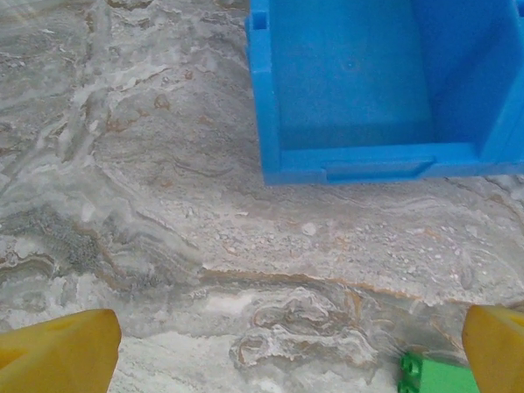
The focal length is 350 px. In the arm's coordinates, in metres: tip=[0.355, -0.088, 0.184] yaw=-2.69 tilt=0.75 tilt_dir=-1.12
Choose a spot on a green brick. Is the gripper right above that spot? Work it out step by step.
Green brick: at (431, 383)
Going straight down, the gripper lands at: (290, 313)
Offset right in the picture ≈ 0.085 m
Offset up in the picture ≈ -0.041 m
Picture right, in the arm's axes = (cos(yaw), sin(yaw)) = (cos(-2.69), sin(-2.69)) = (-0.900, -0.436)
Picture up, in the arm's axes = (-sin(yaw), cos(yaw)) = (0.436, -0.900)
Move = offset right × picture right + offset up × picture up = 0.085 × (-0.900, -0.436) + (-0.041) × (0.436, -0.900) = (-0.094, 0.000) m
New position = tip + move = (0.355, -0.088) + (-0.094, 0.000) = (0.261, -0.088) m
Length of the move = √((-0.094)² + 0.000²) = 0.094 m
Lined up (within 0.02 m)? 0.094 ≥ 0.02, so no
